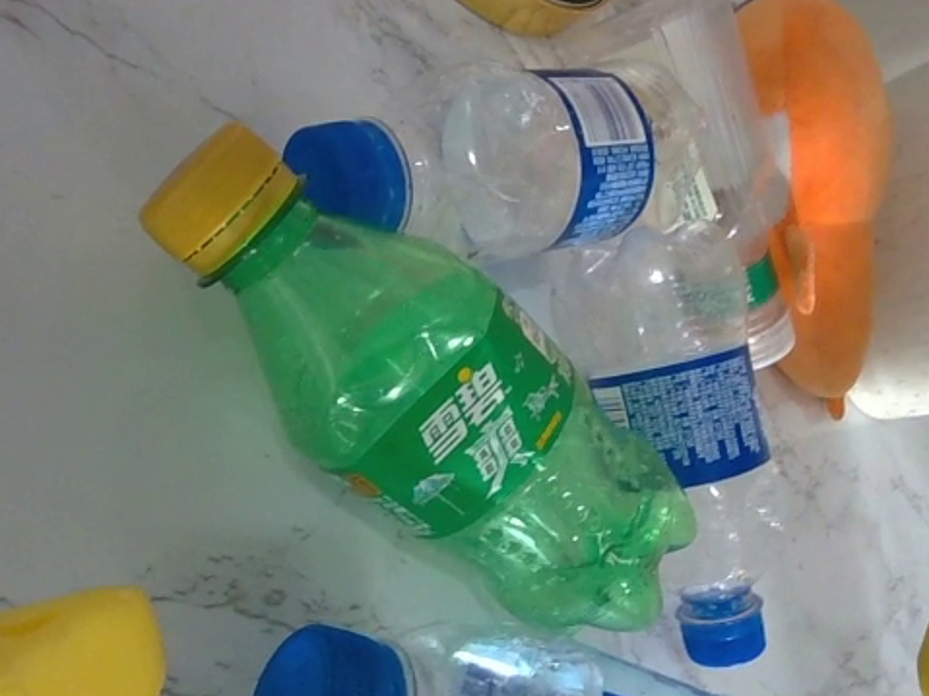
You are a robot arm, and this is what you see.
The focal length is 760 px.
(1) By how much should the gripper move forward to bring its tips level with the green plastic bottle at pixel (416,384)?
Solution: about 7.2 centimeters
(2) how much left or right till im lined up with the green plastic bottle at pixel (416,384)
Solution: 2.7 centimeters left
